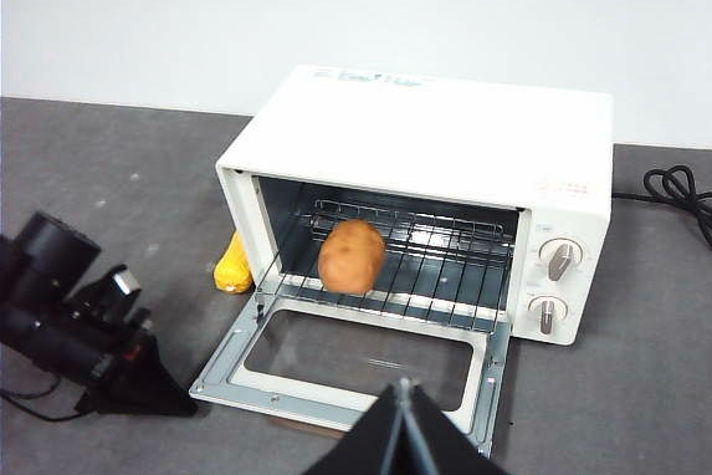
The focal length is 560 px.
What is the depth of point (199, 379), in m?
0.555
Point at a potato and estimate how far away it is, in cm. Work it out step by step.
Pixel: (351, 256)
Edge pixels: (342, 293), (361, 219)
Size in the image = √((361 - 342)² + (293 - 219)²) = 76 px
True size ≈ 7.7 cm
Depth = focal length × true size / size in the image = 560 × 7.7 / 76 = 56.7 cm
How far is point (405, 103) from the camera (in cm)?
58.5
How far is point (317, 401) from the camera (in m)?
0.559
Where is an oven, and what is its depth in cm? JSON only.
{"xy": [436, 116], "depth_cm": 56.8}
